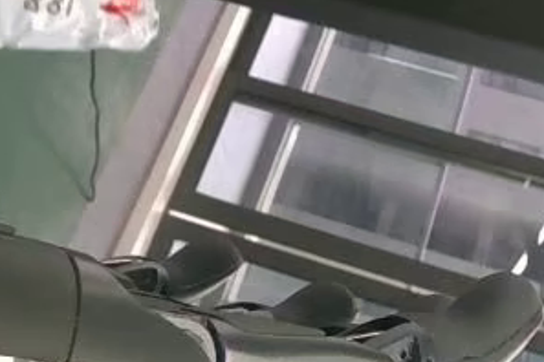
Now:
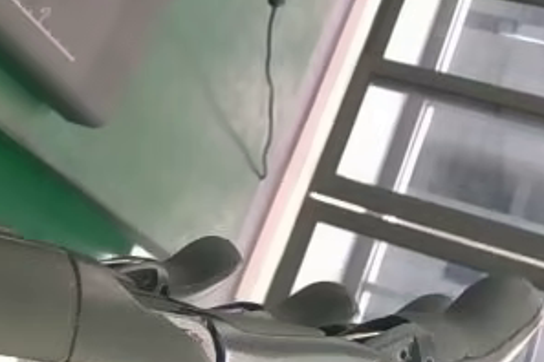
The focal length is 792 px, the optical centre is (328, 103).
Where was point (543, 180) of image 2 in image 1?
[407, 199]
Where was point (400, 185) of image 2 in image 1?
[263, 204]
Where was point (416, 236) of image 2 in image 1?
[276, 256]
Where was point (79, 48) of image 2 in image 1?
out of view
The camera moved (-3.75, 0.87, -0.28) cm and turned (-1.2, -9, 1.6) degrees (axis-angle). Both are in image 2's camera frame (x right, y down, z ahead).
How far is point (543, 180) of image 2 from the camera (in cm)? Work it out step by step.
In image 1: (407, 199)
Lens distortion: small
With the camera's turn undone = (407, 199) rotated by (1.2, 9, -1.6) degrees = (538, 181)
Shift in x = 538 - 543 = -5 px, too small to triangulate
Estimated depth: about 280.7 cm
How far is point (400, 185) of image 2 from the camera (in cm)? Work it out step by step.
In image 1: (263, 204)
Lens distortion: small
With the camera's turn undone = (263, 204) rotated by (1.2, 9, -1.6) degrees = (390, 187)
Shift in x = 390 - 400 = -10 px
Pixels from centre = 390 - 328 = 62 px
Depth = (focal length * move right - pixels from centre * move ahead) / shift = (792 * (-3.75) - 62 * (-0.28)) / (-10) = (-2970 - (-17.36)) / (-10) = -2952.64 / (-10) = 295.3 cm
